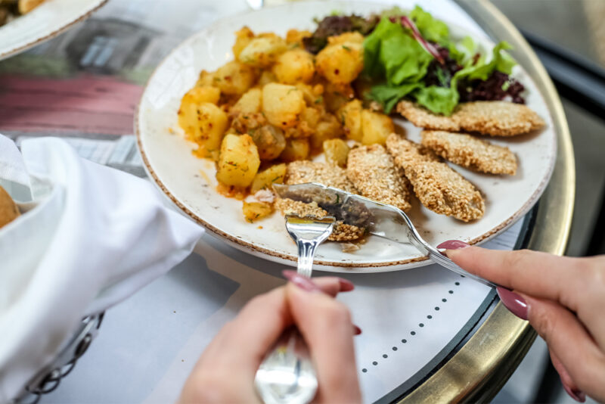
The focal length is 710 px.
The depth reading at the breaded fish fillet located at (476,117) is 17.2 in.
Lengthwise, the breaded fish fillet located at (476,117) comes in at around 3.5 in.
